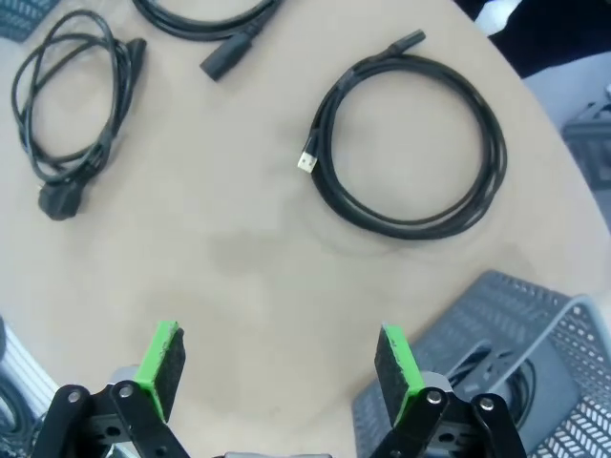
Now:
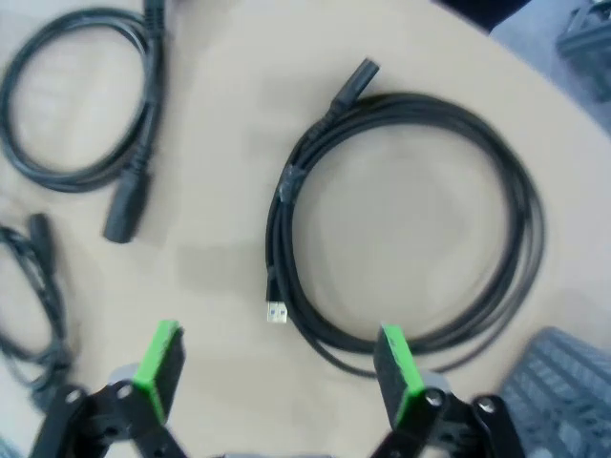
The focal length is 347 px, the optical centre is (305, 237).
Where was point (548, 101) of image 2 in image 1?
[528, 106]
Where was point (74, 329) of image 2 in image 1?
[119, 142]
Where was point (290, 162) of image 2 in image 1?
[352, 68]
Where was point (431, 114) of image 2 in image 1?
[447, 77]
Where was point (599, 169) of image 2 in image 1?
[555, 166]
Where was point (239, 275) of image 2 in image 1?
[285, 132]
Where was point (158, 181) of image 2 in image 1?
[253, 52]
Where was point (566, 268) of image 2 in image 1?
[517, 226]
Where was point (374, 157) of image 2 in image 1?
[403, 90]
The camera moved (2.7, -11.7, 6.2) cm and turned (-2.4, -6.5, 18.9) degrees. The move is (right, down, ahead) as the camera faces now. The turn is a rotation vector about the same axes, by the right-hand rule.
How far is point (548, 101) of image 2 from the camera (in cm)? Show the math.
Match in image 1: (528, 106)
Lens distortion: too large to triangulate
Depth ≈ 18.5 cm
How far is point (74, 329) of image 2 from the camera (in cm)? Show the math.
Match in image 1: (119, 142)
Lens distortion: too large to triangulate
Depth ≈ 22.7 cm
